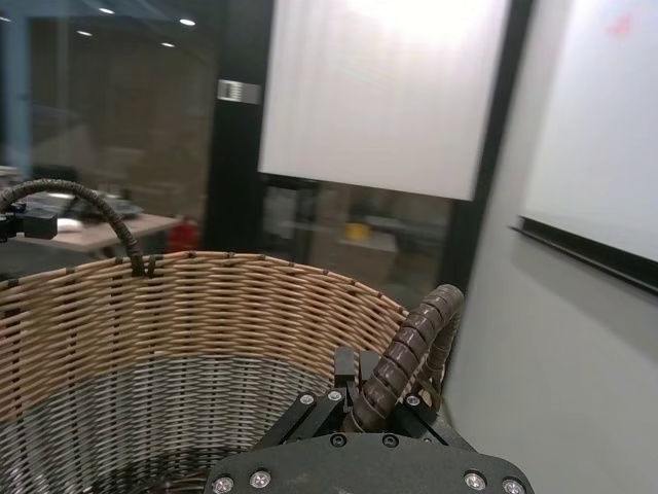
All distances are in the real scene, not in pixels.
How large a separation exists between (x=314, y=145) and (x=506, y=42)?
0.871 m

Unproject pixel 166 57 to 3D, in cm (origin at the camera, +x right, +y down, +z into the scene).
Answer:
(-122.5, -144.3, 302.4)

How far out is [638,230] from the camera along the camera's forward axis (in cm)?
78.8

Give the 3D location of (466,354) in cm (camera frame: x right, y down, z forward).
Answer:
(61.2, 46.9, 180.5)

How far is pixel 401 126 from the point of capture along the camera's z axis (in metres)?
1.793

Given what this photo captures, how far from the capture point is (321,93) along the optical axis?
178.1 cm

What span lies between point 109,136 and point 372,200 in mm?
2382

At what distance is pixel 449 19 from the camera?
1.662 metres

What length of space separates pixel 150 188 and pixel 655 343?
3.252 meters

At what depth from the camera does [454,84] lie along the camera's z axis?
169.5cm

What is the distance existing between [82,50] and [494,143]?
121.60 inches

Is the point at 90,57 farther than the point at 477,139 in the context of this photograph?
Yes

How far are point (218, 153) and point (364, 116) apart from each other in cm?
68.4

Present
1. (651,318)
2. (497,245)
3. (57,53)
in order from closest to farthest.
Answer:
(651,318) → (497,245) → (57,53)

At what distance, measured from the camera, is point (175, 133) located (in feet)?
10.277

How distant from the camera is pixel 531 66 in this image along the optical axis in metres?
1.518

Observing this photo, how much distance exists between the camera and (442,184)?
177.5cm

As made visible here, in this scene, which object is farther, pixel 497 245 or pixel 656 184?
pixel 497 245

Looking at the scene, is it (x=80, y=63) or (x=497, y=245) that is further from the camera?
(x=80, y=63)

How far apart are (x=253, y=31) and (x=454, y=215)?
117.4 cm

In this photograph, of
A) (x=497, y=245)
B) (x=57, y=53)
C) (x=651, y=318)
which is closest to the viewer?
(x=651, y=318)

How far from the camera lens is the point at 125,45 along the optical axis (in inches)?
118.67

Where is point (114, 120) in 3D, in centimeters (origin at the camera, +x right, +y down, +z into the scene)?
(-167.9, -100.4, 315.0)
